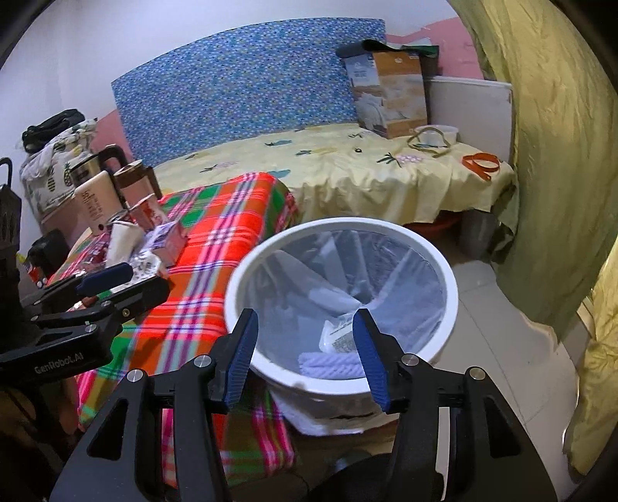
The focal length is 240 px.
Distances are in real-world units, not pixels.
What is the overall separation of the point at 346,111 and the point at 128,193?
1.43m

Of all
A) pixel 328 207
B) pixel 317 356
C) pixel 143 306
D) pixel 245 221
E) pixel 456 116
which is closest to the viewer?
pixel 143 306

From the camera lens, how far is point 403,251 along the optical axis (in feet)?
0.96

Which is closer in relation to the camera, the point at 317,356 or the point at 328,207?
the point at 317,356

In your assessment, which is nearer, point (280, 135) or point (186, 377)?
point (186, 377)

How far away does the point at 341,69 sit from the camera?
3.872ft

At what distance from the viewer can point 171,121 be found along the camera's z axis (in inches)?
49.39

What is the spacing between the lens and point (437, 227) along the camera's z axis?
872 mm

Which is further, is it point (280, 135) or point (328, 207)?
point (280, 135)

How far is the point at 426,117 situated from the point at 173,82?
63.19 inches

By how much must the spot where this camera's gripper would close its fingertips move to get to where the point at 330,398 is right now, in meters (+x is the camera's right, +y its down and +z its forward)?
(0.020, 0.067, 0.022)

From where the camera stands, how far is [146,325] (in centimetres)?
22.4

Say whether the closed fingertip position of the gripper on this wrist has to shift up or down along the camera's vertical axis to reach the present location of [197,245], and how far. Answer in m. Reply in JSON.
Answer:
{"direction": "up", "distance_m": 0.054}

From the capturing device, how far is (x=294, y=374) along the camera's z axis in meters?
0.16

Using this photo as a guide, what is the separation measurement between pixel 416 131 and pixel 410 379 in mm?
1276

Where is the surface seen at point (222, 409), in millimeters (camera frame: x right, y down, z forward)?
(-26, 50, 63)

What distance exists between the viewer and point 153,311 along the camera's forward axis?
0.795 feet

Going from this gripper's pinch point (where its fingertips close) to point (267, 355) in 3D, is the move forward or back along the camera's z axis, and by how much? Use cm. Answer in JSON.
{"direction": "forward", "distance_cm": 9.1}

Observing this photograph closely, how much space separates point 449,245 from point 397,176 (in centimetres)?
58.9

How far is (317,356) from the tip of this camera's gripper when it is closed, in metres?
0.18

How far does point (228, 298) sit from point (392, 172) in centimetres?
62.7

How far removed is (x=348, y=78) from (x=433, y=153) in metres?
0.90

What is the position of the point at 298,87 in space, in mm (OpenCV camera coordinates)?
(-19, -1089, 1247)

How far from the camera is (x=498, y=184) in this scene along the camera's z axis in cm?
61.6

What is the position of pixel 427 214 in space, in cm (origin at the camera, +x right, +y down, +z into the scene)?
(41.6, -14.1, 70.1)

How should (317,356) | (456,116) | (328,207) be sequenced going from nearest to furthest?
(317,356) → (328,207) → (456,116)

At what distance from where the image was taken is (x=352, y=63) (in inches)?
40.46
